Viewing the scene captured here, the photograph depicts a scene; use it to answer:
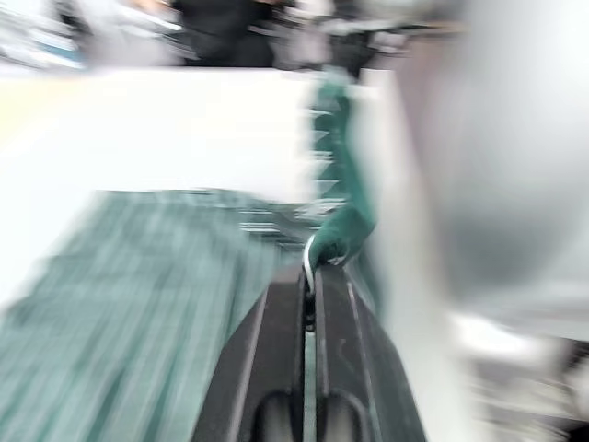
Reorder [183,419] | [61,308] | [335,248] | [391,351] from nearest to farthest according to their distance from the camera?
[391,351]
[335,248]
[183,419]
[61,308]

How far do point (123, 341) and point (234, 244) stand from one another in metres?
0.104

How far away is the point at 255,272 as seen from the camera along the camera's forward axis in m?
0.220

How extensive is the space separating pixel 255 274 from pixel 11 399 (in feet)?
0.550

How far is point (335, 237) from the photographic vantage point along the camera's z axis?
95mm

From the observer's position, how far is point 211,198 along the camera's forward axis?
300 mm

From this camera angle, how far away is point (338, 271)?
0.079m

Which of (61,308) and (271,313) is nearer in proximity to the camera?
(271,313)

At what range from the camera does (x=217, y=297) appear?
20.7 cm

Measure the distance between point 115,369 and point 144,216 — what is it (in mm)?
149

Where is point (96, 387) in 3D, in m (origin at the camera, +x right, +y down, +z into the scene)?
(-0.124, 0.089, 0.168)

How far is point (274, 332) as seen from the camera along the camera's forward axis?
6.3cm

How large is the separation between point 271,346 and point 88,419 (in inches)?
6.91

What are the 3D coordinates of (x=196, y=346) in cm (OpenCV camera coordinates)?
(-6.9, 7.1, 18.4)

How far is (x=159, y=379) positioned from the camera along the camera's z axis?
169 mm

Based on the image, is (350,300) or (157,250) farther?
(157,250)

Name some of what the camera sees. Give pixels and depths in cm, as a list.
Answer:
- pinched cloth [333, 241]: 9.3 cm

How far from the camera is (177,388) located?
0.167 meters
